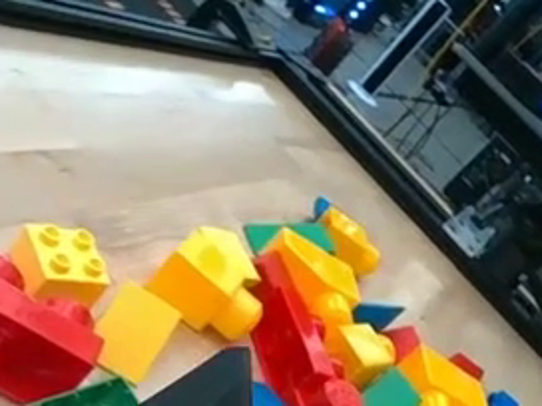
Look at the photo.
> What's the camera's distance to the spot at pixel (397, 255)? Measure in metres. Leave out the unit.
0.652
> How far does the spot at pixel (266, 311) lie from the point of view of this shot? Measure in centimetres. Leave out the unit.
38.1
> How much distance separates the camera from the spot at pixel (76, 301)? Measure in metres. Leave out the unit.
0.299
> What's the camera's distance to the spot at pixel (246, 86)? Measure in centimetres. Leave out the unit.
71.7
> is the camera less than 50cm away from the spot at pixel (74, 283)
yes
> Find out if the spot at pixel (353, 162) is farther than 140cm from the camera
no
